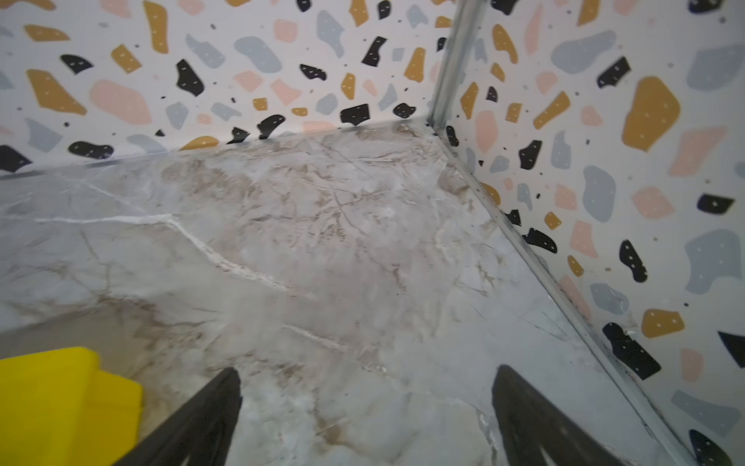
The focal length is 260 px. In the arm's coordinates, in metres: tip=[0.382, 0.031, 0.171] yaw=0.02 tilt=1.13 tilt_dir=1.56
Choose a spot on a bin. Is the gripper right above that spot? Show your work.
Bin: pixel (60, 399)
Going straight down, the gripper lands at: (352, 418)
Error right in the image ≈ -0.173 m
Error up in the image ≈ 0.005 m
Image right, in the arm's axes = (cos(yaw), sin(yaw)) = (cos(0.02), sin(0.02)) = (1.000, 0.020)
Image up, in the arm's axes = (-sin(yaw), cos(yaw)) = (-0.020, 1.000)
Move = error right · image right + error up · image up = -0.173 · (1.000, 0.020) + 0.005 · (-0.020, 1.000) = (-0.173, 0.002) m
Target = tip + move = (0.382, 0.031) + (-0.173, 0.002) = (0.209, 0.033) m
Distance to move = √((-0.173)² + 0.002²) = 0.173 m
Lined up (within 0.02 m)? 0.173 ≥ 0.02, so no
